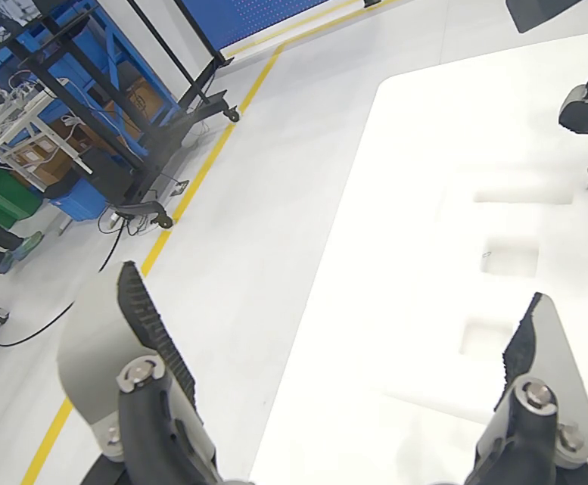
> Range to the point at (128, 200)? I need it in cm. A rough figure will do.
Somewhere near 227 centimetres.
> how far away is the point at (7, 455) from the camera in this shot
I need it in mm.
1586 millimetres or so.
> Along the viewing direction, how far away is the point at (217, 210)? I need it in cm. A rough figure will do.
Roughly 200 centimetres from the viewpoint.
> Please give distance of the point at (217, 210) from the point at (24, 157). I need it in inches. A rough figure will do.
approx 74 inches
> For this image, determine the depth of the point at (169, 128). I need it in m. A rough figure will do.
About 2.61 metres.
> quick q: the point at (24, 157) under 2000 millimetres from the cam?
Nope.
